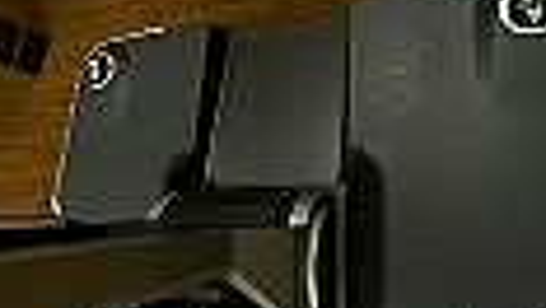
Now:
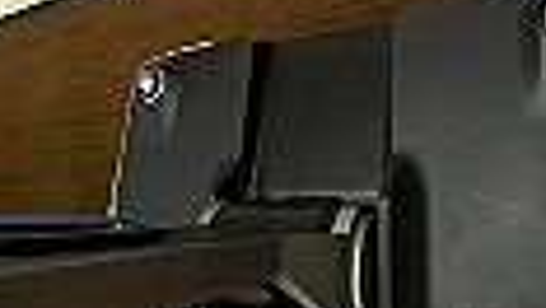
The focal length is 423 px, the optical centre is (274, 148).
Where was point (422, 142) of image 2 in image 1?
[378, 132]
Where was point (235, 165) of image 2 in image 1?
[189, 156]
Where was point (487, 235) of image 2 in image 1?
[441, 226]
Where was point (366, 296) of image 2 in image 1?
[323, 288]
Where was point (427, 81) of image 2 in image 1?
[383, 71]
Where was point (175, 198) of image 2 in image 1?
[123, 190]
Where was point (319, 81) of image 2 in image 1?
[276, 70]
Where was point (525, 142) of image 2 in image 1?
[478, 133]
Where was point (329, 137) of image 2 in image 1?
[285, 127]
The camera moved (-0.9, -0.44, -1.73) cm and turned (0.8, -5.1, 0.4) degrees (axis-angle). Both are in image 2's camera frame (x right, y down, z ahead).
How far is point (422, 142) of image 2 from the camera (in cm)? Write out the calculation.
In image 1: (378, 132)
Lens distortion: small
With the camera's turn undone = (378, 132) rotated by (-0.8, 5.1, -0.4) degrees = (419, 137)
Shift in y = 137 - 142 = -5 px, too small to triangulate
Estimated depth ≈ 43.0 cm
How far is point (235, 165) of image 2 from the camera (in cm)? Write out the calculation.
In image 1: (189, 156)
Lens distortion: small
With the camera's turn undone = (189, 156) rotated by (-0.8, 5.1, -0.4) degrees = (228, 162)
Shift in x = 228 - 235 = -7 px, too small to triangulate
Estimated depth ≈ 53.8 cm
